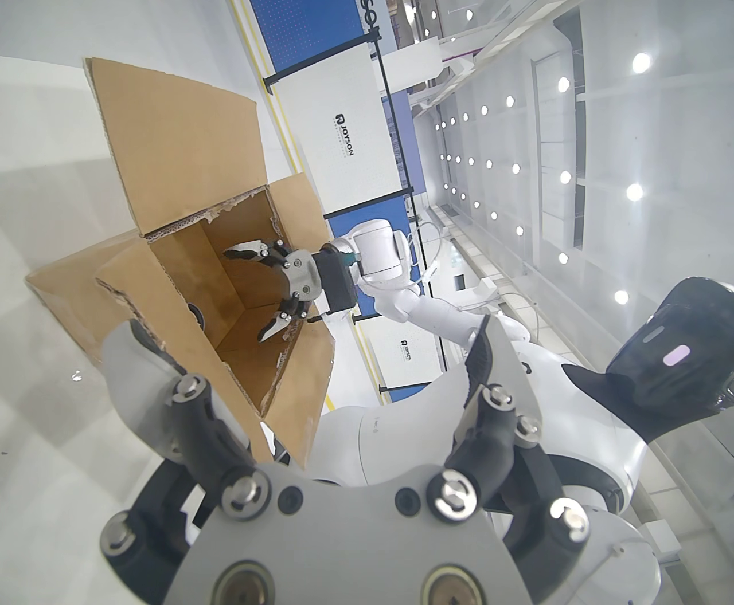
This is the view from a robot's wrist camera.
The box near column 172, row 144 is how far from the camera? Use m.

I'd say 0.237 metres.

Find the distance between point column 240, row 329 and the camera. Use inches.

Maybe 20.9 inches.

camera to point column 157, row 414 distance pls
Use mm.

Roughly 85 millimetres.

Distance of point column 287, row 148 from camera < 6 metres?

Yes.

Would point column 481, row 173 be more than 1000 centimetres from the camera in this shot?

No.

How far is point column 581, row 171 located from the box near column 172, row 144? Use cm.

About 603.7 centimetres apart.

